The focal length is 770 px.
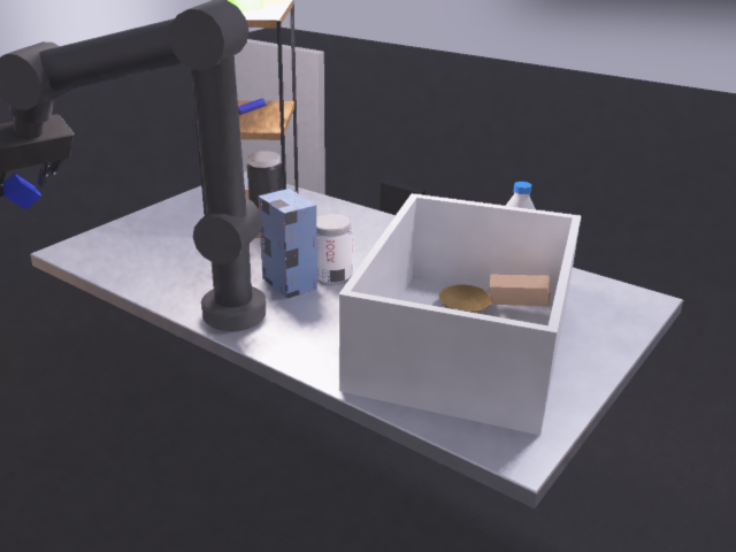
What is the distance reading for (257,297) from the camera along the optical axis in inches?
53.25

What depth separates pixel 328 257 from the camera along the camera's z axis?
1.442 meters

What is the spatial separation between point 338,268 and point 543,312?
380 mm

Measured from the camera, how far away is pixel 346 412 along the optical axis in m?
1.158

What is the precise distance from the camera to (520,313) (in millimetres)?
1386

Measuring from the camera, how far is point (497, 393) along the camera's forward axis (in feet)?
3.567

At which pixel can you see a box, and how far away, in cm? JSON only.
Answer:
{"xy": [520, 290], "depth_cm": 133.6}

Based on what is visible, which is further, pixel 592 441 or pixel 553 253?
pixel 592 441

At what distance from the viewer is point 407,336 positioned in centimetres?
109.1

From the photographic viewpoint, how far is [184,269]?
1514 mm

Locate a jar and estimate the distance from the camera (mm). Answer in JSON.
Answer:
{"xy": [334, 248], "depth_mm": 1434}

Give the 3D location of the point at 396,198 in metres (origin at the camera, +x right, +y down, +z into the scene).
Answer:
(0.107, -0.295, 2.948)

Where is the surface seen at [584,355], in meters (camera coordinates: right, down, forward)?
(0.352, 0.130, 1.276)

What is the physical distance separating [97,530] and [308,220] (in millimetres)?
927

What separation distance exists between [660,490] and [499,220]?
36.97 inches

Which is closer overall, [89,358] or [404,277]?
[404,277]

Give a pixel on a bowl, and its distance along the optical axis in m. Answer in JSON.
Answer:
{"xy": [465, 298], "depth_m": 1.421}

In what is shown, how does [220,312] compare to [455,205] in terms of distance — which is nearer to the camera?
[220,312]

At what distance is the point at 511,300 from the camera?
1371 mm

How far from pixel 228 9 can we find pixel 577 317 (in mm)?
783
